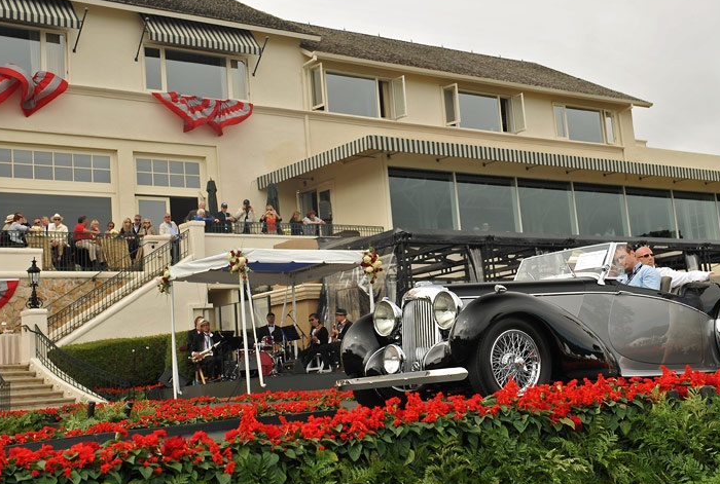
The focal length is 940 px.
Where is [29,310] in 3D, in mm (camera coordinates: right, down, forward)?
(-7297, 1515, 20937)

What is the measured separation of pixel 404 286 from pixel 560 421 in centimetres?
1113

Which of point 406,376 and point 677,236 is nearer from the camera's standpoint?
point 406,376

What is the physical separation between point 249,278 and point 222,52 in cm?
1572

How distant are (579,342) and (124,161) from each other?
2263cm

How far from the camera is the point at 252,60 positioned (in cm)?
3212

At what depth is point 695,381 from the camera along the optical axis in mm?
7320

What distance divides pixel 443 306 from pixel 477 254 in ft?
14.4

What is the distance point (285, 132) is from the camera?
106 feet

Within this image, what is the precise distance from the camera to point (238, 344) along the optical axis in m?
20.0

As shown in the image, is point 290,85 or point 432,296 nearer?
point 432,296

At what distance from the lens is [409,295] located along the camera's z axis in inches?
359

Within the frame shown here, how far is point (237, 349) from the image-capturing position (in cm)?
1960

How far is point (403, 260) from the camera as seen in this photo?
17.6m

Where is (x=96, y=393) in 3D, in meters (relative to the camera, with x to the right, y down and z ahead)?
(-5.36, 3.07, 19.30)

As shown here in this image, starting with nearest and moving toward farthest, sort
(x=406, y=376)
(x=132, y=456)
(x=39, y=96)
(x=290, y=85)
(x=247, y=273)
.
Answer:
(x=132, y=456) < (x=406, y=376) < (x=247, y=273) < (x=39, y=96) < (x=290, y=85)

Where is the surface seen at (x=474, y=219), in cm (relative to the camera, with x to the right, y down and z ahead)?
(387, -76, 3143)

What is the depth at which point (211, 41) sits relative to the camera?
30624 mm

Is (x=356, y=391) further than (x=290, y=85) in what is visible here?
No

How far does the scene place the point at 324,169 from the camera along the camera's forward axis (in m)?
31.2

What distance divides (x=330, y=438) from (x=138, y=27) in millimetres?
26576

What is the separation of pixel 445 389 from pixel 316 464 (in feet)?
10.4

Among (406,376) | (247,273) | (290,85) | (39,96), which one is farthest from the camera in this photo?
(290,85)
